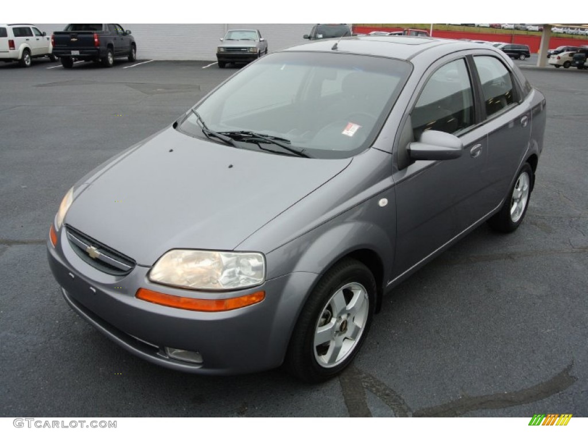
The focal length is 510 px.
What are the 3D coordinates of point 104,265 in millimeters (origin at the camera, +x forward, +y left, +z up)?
(2549, 953, -226)

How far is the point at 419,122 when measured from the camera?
10.4 feet

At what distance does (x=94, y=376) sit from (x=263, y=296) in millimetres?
1215

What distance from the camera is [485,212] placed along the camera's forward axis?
4.07m

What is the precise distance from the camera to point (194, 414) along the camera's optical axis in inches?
103

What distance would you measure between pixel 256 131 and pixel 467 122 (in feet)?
5.05

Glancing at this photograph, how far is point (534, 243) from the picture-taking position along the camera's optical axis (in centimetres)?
464

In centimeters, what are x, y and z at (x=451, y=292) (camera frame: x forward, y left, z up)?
(378, -117, -54)

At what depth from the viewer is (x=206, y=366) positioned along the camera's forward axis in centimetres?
242

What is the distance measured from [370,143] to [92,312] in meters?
1.78

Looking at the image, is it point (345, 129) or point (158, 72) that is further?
point (158, 72)

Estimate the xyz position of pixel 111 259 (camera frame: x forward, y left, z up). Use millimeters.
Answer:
(2490, 897, -190)

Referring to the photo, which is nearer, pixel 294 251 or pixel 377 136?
pixel 294 251

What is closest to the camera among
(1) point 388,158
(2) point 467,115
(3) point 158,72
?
(1) point 388,158

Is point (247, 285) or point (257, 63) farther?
point (257, 63)

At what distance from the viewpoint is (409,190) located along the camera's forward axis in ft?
9.93

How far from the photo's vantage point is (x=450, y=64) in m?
3.56

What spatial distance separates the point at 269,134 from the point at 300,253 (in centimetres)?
108

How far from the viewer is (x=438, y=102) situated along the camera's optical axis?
339cm

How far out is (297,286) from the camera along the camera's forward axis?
94.5 inches

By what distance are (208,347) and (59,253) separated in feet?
3.53

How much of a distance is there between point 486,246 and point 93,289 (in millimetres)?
3401

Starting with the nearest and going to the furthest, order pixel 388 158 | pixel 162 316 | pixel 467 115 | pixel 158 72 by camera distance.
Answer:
pixel 162 316 → pixel 388 158 → pixel 467 115 → pixel 158 72
